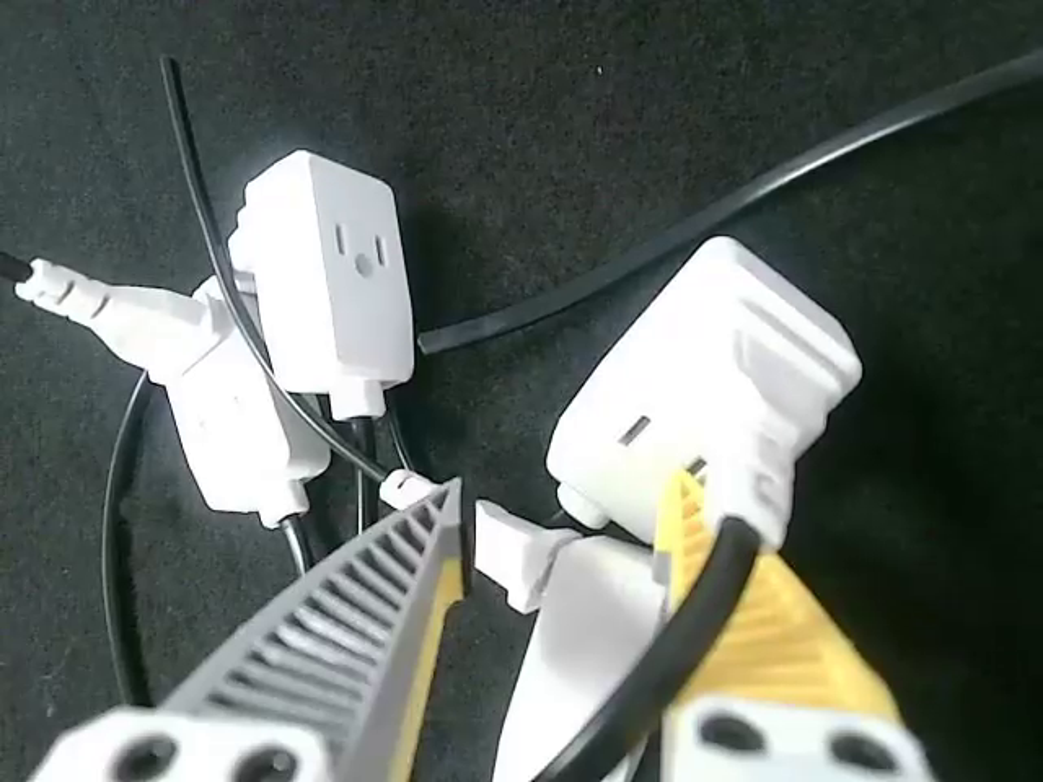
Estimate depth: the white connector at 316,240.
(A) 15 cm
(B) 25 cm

A

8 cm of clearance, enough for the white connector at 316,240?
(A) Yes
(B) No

A

